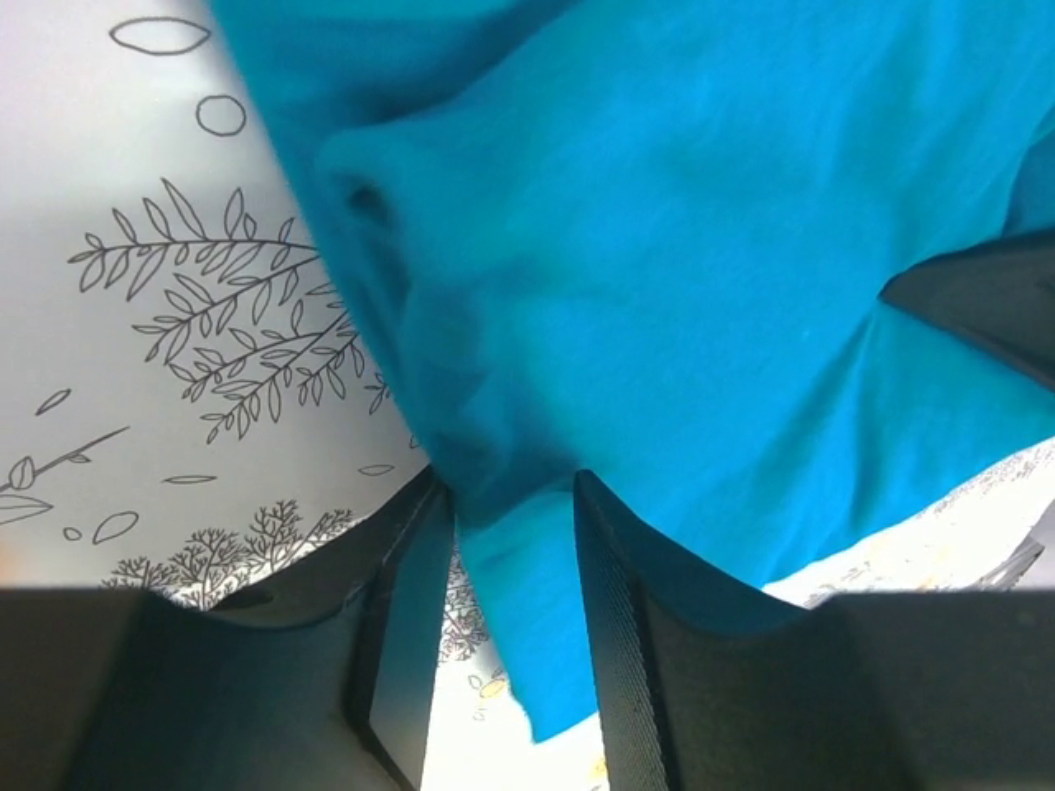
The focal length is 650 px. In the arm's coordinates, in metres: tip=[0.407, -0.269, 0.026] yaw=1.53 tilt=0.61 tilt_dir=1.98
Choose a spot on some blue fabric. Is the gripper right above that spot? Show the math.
Blue fabric: pixel (614, 226)
Spot straight below the gripper: (508, 479)
Offset right in the image: about 0.024 m
Offset up in the image: about 0.056 m
Image right, in the arm's axes = (cos(yaw), sin(yaw)) = (cos(1.53), sin(1.53)) = (0.041, 0.999)
Image up, in the arm's axes = (-sin(yaw), cos(yaw)) = (-0.999, 0.041)
Move = offset right * image right + offset up * image up = 0.024 * (0.041, 0.999) + 0.056 * (-0.999, 0.041) = (-0.055, 0.026) m
New position = tip + move = (0.407, -0.269) + (-0.055, 0.026) = (0.352, -0.243) m
Distance to move = sqrt((-0.055)^2 + 0.026^2) = 0.061 m
Lined up (within 0.02 m)? 0.061 >= 0.02, so no
